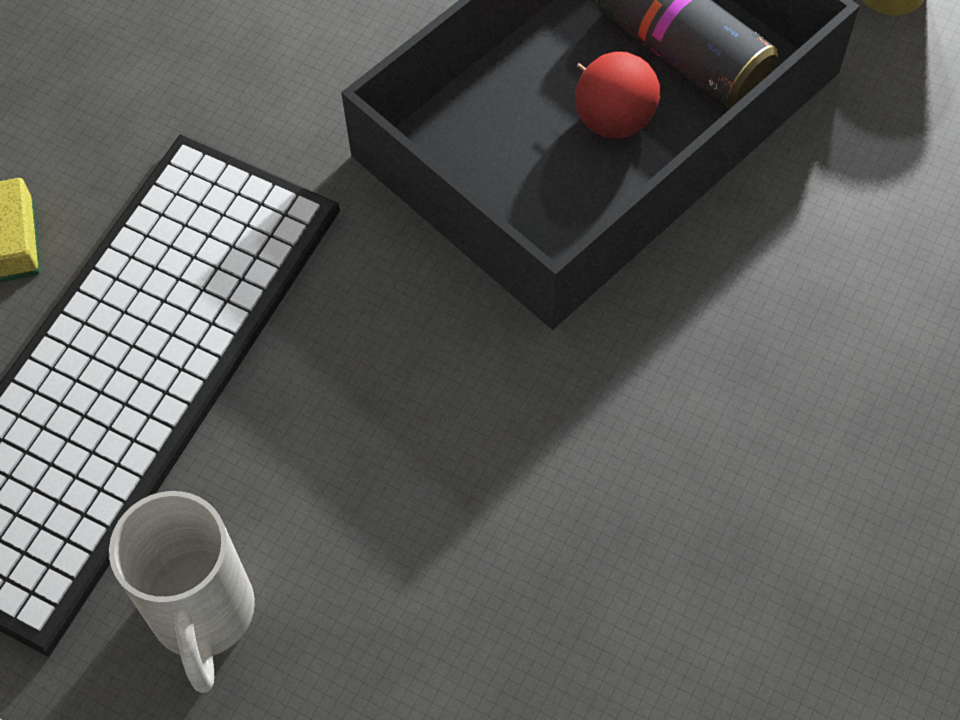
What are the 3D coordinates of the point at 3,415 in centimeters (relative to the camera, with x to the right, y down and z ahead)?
(-30.7, 3.6, 101.2)

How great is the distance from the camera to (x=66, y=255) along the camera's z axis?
108.5cm

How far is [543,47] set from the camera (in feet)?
3.794

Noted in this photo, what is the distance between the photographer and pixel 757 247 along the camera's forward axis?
3.540 ft

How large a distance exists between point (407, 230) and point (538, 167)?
0.104 metres

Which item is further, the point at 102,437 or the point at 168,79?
the point at 168,79

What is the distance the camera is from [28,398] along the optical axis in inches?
40.09

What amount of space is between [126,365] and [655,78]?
16.11 inches

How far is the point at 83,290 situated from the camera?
3.458ft

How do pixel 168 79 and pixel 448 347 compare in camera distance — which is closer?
pixel 448 347

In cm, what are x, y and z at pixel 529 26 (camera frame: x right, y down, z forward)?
(3.7, -24.8, 116.5)

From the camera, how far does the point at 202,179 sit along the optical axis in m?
1.095

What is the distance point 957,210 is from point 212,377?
523 mm

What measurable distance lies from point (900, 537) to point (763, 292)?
0.190m

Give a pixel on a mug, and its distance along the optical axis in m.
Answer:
(174, 563), 0.971 m

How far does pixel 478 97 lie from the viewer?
3.730ft

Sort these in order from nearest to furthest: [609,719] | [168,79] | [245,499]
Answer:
1. [609,719]
2. [245,499]
3. [168,79]

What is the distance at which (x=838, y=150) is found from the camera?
1114 mm
